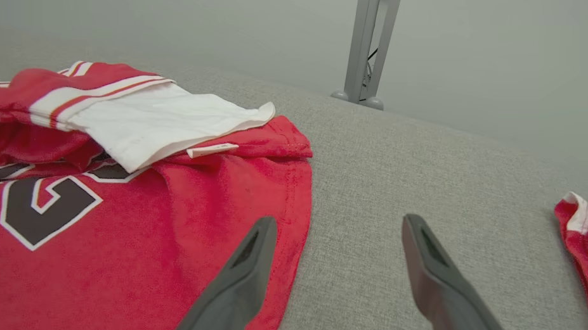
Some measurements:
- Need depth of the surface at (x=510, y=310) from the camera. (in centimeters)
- About 15.6 centimeters.
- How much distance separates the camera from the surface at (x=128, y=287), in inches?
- About 6.3 inches.
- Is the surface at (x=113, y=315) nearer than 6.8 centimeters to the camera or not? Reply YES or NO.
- NO.
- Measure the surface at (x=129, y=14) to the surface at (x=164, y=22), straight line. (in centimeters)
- About 7.8 centimeters.
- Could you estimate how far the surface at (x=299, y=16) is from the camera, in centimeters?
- About 59.3 centimeters.
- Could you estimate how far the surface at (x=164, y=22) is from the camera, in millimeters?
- About 693 millimeters.
